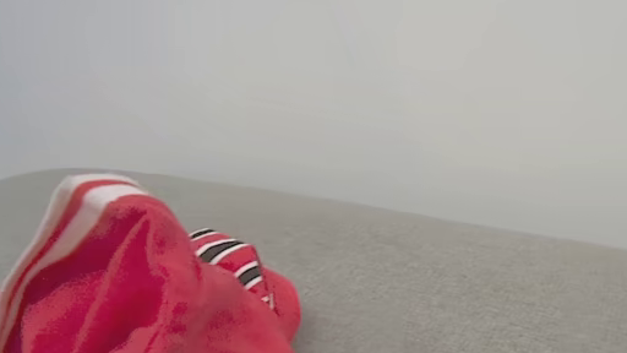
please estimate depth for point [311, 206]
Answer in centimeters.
50.8 cm

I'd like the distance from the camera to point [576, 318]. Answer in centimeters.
30.7 cm

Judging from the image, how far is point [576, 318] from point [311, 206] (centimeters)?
25.1 cm

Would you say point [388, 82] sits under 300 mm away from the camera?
no

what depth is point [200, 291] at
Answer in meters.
0.208 m

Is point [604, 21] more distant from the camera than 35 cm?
yes

